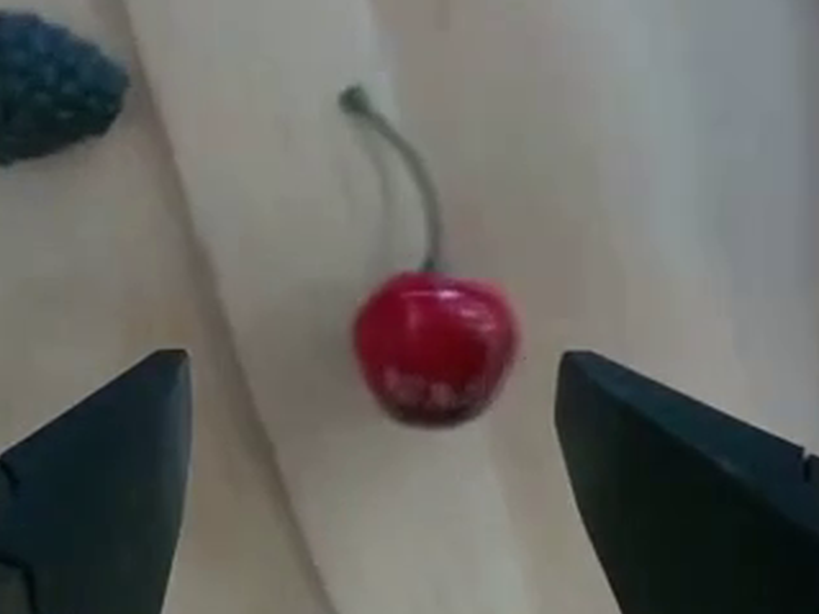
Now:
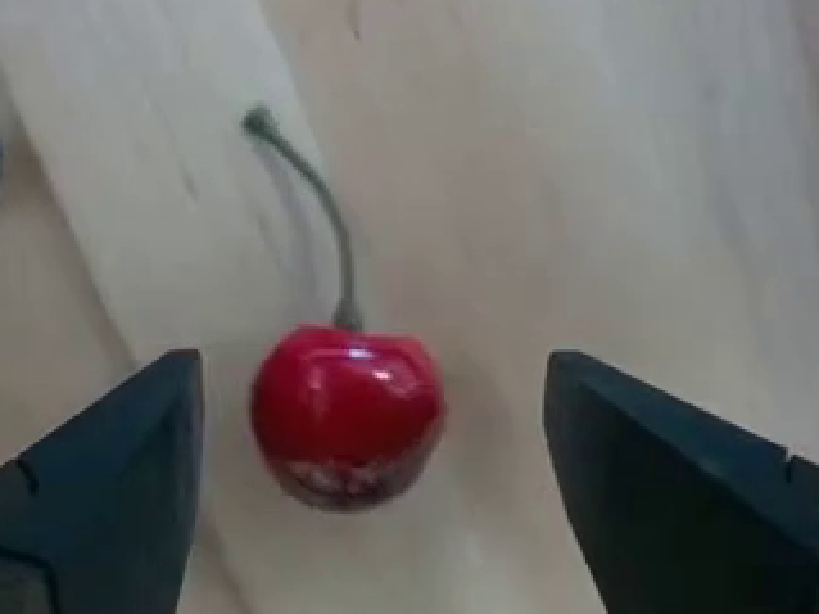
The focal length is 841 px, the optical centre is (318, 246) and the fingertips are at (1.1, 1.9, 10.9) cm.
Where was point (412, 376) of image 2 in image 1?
[493, 315]
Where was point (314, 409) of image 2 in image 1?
[408, 339]
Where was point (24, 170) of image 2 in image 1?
[138, 100]
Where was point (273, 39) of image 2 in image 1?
[373, 17]
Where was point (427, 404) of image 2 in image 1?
[506, 340]
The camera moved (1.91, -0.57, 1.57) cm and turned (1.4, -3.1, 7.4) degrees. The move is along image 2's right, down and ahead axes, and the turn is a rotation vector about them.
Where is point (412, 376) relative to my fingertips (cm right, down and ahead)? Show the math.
In image 1: (493, 315)
Lens distortion: small
With the camera's turn undone = (493, 315) rotated by (-1.4, 3.1, -7.4) degrees = (550, 310)
Parallax in x = 550 - 412 = 138 px
Pixels from centre = 550 - 318 = 232 px
Depth = (focal length · move right - pixels from centre · move ahead) / parallax = (841 · 1.91 - 232 · 1.57) / 138 = (1606.31 - 364.24) / 138 = 1242.07 / 138 = 9.0 cm
Right of the camera = (x - centre x) · depth / focal length = (412 - 318) · 9.0 / 841 = 1.0 cm
Down from the camera = (y - centre y) · depth / focal length = (376 - 246) · 9.0 / 841 = 1.4 cm
From the fingertips = (right, down, depth) - fingertips = (1.0, 1.4, 9.0) - (1.1, 1.9, 10.9) = (-0.1, -0.5, -1.9) cm
Between the fingers? maybe
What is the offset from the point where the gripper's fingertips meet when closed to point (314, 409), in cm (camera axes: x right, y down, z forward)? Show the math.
In image 1: (408, 339)
Lens distortion: small
With the camera's turn undone = (408, 339) rotated by (-1.4, 3.1, -7.4) degrees = (467, 345)
Parallax in x = 467 - 314 = 153 px
Pixels from centre = 467 - 318 = 149 px
Depth = (focal length · move right - pixels from centre · move ahead) / parallax = (841 · 1.91 - 149 · 1.57) / 153 = (1606.31 - 233.93) / 153 = 1372.38 / 153 = 9.0 cm
Right of the camera = (x - centre x) · depth / focal length = (314 - 318) · 9.0 / 841 = 0.0 cm
Down from the camera = (y - centre y) · depth / focal length = (409 - 246) · 9.0 / 841 = 1.7 cm
From the fingertips = (right, down, depth) - fingertips = (0.0, 1.7, 9.0) - (1.1, 1.9, 10.9) = (-1.1, -0.2, -1.9) cm
Between the fingers? yes
